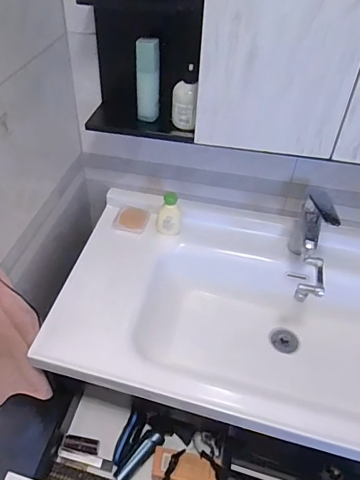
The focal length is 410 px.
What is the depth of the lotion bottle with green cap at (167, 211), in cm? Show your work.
Edges: (171, 192), (168, 235)
Actual span ≈ 10.8 cm
Apparent span = √((171 - 168)² + (235 - 192)²) = 43 px
Depth = focal length · actual span / apparent span = 410 · 10.8 / 43 = 103.0 cm
